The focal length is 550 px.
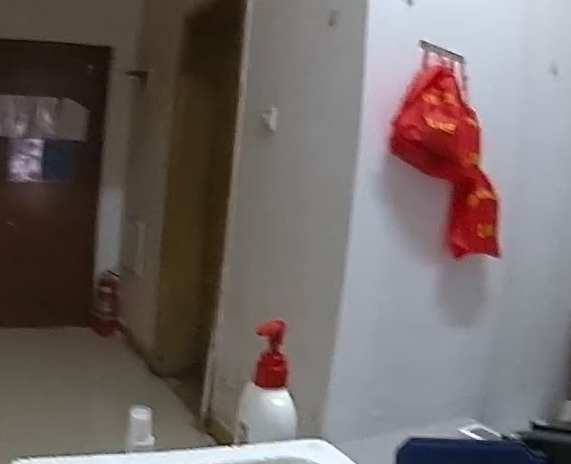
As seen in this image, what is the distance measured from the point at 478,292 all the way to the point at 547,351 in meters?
0.626

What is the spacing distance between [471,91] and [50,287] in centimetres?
307.8

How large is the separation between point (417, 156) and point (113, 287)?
8.877 feet

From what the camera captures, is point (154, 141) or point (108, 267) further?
point (108, 267)

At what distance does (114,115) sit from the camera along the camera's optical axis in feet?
12.357

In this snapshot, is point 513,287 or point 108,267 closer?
point 513,287

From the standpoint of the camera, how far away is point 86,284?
3.760m

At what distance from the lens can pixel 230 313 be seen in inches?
86.90

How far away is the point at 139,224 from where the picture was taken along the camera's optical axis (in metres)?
3.368

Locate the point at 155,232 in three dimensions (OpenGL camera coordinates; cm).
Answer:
(-73.1, 0.5, -306.5)

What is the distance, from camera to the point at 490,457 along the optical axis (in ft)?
0.622

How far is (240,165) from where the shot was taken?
7.238 ft

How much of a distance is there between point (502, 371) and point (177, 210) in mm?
1817

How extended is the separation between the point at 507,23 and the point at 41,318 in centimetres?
341.0

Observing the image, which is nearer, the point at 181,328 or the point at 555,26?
the point at 555,26

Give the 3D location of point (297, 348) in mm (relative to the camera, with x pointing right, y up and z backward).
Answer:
(42, -376, -1758)

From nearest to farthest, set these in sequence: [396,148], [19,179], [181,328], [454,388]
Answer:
[396,148]
[454,388]
[181,328]
[19,179]

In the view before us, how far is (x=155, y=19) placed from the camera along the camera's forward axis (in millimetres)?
3426

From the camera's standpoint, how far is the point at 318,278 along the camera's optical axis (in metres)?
1.681

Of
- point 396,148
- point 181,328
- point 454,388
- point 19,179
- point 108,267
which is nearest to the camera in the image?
point 396,148

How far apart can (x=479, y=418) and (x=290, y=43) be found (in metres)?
1.571

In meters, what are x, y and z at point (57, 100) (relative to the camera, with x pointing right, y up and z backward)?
(-1.549, 0.975, -3.554)

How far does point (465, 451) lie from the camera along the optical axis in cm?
19.4
